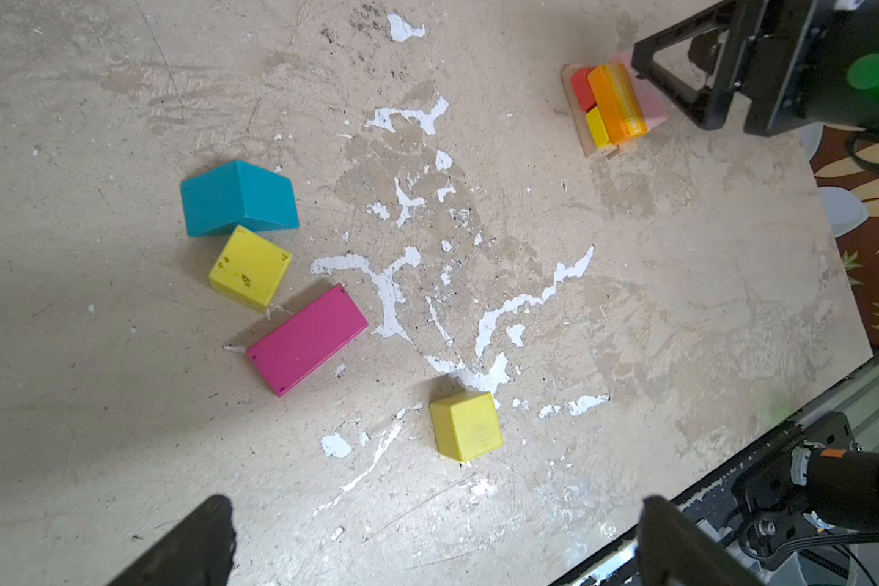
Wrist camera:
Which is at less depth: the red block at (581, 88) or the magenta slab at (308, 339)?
magenta slab

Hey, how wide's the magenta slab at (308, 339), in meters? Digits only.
0.028

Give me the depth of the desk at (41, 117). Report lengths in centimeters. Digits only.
20.5

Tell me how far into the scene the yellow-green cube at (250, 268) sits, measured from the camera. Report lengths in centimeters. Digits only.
20.4

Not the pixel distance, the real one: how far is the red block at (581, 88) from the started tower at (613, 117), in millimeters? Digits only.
39

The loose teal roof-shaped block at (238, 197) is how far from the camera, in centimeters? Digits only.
21.0

